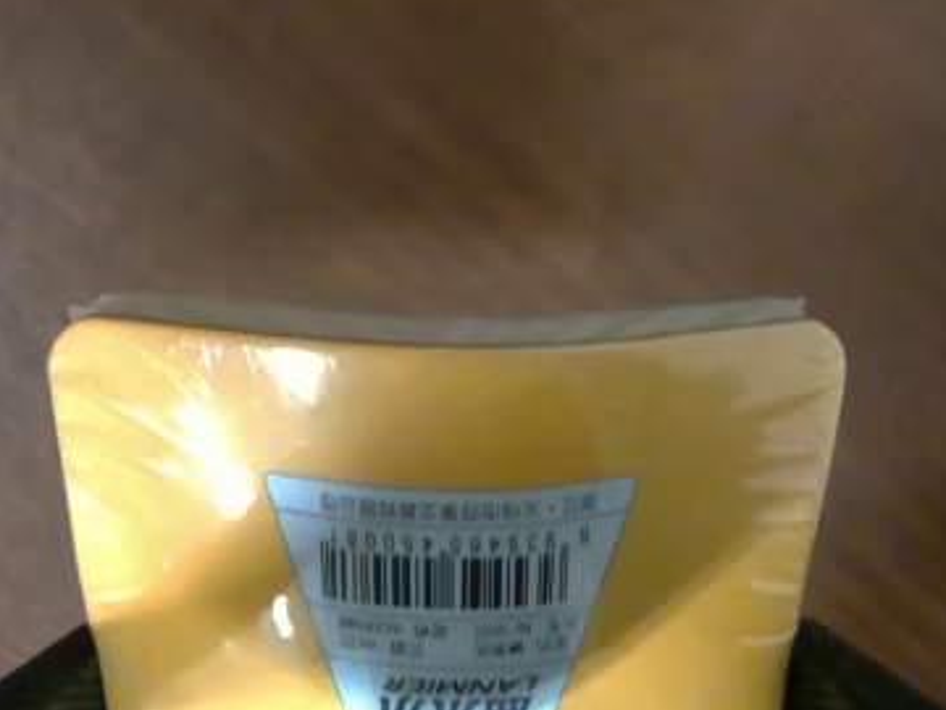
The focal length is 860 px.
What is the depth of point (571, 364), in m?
0.079
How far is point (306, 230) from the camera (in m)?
0.153
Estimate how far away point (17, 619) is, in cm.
16.9
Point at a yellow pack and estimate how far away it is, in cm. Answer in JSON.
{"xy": [442, 529], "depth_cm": 8.2}
